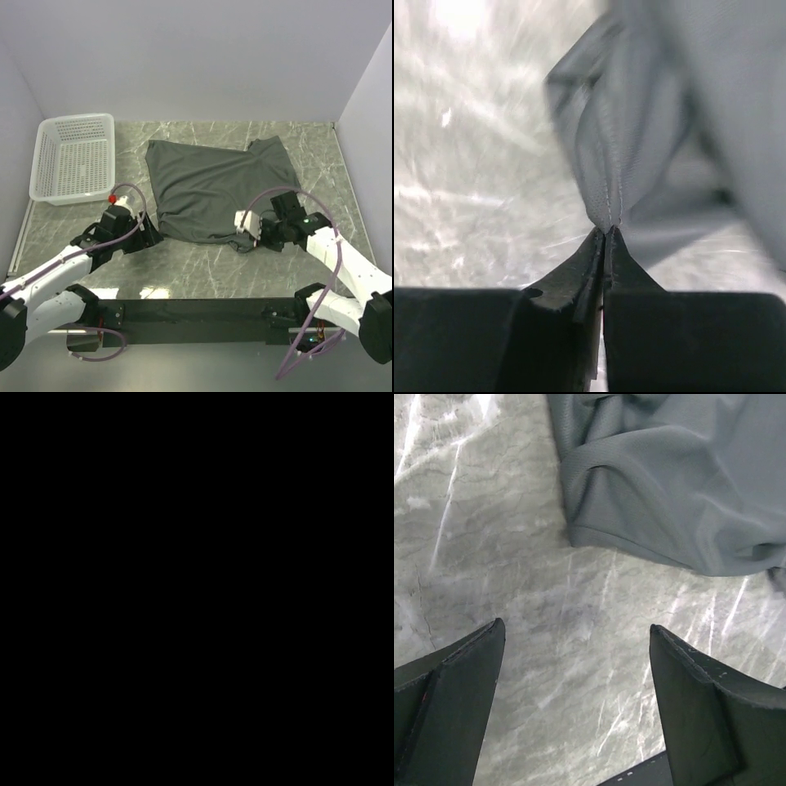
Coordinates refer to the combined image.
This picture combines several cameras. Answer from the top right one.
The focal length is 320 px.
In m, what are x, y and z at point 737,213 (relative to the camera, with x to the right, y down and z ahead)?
(0.098, 0.012, 0.206)

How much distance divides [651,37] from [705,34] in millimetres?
28

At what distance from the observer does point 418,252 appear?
203 mm

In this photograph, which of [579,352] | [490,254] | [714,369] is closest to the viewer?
[714,369]

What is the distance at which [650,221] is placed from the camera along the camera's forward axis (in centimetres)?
20.4

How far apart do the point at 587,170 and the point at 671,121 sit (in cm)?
5.7

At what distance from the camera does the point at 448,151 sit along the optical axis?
0.597 feet

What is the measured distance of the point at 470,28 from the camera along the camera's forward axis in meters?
0.161

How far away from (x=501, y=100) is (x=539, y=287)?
0.123 metres

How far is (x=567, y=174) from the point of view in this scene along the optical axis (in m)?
0.190

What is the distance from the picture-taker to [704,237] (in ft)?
0.695

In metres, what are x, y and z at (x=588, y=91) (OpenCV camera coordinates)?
(0.000, -0.057, 0.175)

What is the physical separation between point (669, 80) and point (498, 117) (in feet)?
0.315

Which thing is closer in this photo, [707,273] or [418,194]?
[418,194]

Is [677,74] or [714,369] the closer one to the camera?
[714,369]

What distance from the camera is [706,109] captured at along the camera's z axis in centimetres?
17.8

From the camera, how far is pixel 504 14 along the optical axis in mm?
159
